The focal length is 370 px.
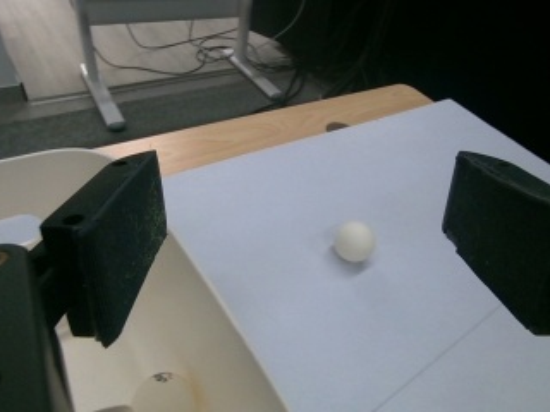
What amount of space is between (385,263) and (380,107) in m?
0.371

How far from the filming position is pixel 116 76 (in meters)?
1.819

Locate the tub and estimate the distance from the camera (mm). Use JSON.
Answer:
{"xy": [210, 316], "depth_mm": 166}

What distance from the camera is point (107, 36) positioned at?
6.899 ft

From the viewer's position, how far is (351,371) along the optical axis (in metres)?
0.292

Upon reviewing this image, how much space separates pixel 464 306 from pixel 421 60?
1363 mm

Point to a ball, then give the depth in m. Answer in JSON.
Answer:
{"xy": [162, 392], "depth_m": 0.242}

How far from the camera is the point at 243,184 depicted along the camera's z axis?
16.81 inches

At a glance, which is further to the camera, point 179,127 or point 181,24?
point 181,24

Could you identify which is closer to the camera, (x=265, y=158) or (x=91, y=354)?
(x=91, y=354)

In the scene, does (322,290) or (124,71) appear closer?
(322,290)

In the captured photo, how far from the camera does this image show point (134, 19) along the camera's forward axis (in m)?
1.615

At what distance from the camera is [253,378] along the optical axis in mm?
146

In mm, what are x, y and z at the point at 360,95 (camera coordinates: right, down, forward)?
(156, -203, 679)

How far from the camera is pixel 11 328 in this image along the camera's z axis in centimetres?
5.2

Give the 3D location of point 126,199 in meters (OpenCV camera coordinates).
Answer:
(-0.033, -0.001, 0.084)

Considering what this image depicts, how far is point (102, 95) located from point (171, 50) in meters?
0.663

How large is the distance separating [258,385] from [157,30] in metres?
2.525

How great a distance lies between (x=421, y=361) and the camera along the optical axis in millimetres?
308
